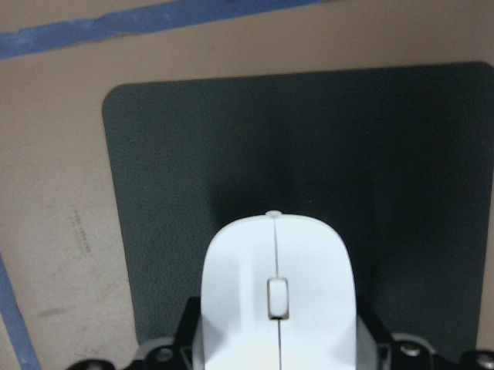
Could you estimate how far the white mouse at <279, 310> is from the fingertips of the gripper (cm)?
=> Approx. 3.7 cm.
